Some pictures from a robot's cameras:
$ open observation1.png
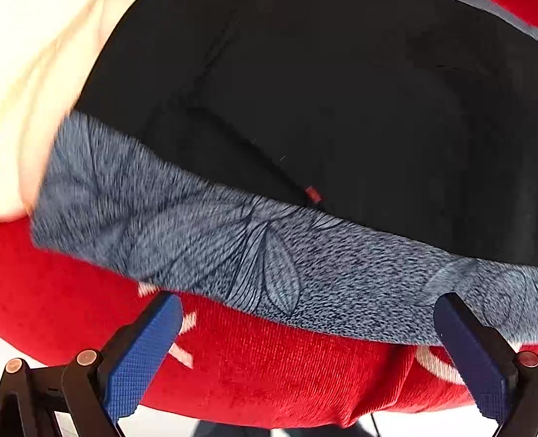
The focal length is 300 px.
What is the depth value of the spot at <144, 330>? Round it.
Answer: Approximately 9cm.
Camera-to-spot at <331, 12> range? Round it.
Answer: Approximately 16cm.
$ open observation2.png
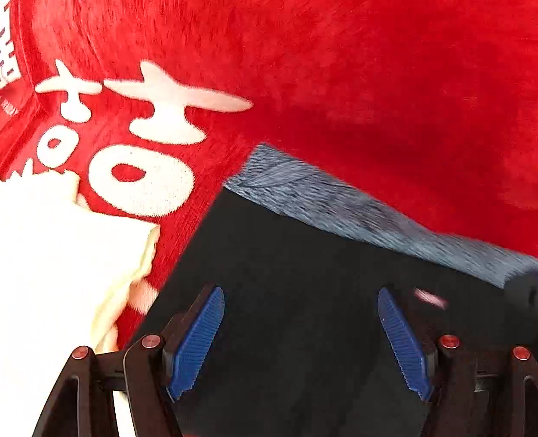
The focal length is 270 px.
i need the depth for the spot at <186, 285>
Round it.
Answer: Approximately 15cm.
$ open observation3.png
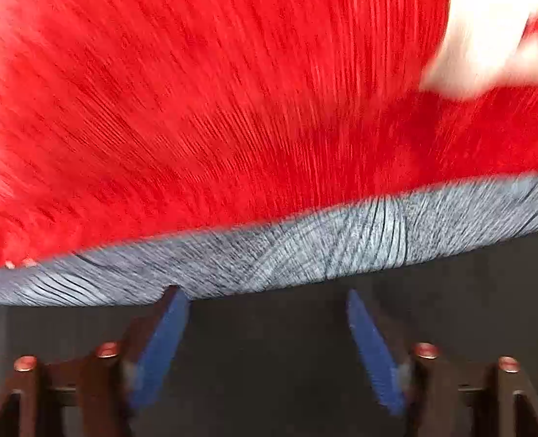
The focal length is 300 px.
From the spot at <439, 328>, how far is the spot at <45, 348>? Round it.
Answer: Approximately 26cm.
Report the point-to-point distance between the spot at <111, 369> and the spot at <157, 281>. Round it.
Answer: Approximately 9cm.
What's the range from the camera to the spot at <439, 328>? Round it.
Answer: Approximately 14cm.
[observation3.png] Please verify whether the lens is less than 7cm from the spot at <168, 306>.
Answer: No.
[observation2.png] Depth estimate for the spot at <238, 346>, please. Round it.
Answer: Approximately 14cm.
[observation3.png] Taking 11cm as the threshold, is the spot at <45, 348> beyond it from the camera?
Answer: Yes.
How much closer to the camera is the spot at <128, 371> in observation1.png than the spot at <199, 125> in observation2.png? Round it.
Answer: 16cm.
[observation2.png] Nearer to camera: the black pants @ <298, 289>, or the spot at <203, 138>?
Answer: The black pants @ <298, 289>.
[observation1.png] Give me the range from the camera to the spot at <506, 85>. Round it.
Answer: Approximately 17cm.
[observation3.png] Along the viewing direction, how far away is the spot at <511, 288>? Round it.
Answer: Approximately 14cm.
